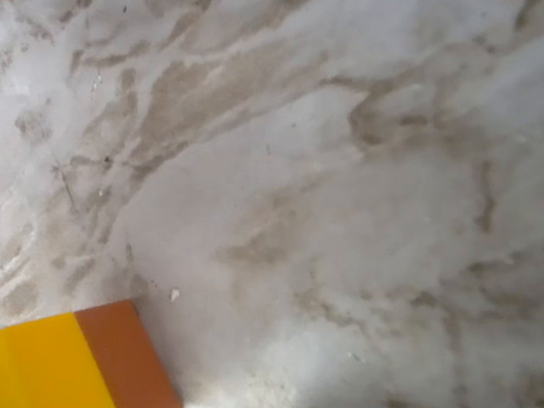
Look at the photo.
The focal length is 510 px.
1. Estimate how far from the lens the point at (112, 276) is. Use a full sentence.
The distance from the camera to the point at (112, 276) is 13.7 cm.
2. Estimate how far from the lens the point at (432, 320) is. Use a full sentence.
The distance from the camera to the point at (432, 320) is 9.6 cm.
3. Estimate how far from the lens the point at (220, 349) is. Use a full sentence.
The distance from the camera to the point at (220, 349) is 11.9 cm.
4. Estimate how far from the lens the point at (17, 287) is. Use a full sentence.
The distance from the camera to the point at (17, 287) is 16.3 cm.
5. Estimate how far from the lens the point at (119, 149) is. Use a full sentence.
The distance from the camera to the point at (119, 149) is 13.5 cm.
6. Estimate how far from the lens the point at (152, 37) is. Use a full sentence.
The distance from the camera to the point at (152, 37) is 12.8 cm.
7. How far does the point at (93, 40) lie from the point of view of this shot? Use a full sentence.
Looking through the camera, the point at (93, 40) is about 13.9 cm away.
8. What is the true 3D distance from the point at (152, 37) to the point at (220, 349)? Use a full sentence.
The straight-line distance between the point at (152, 37) and the point at (220, 349) is 7.4 cm.
